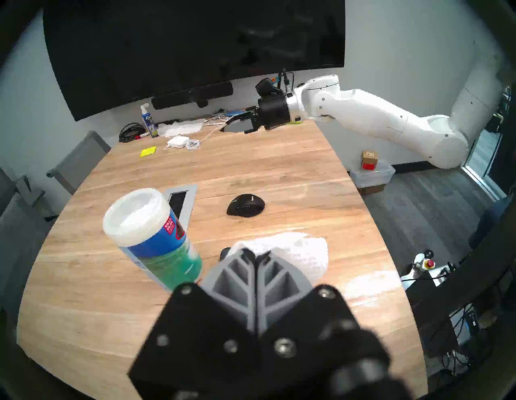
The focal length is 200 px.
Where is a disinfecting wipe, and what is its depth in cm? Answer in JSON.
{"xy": [140, 222], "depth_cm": 27.1}
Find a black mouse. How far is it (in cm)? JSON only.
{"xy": [248, 204], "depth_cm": 52.5}
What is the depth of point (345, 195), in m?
0.55
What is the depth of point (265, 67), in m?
0.98
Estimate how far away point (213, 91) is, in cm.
102.9
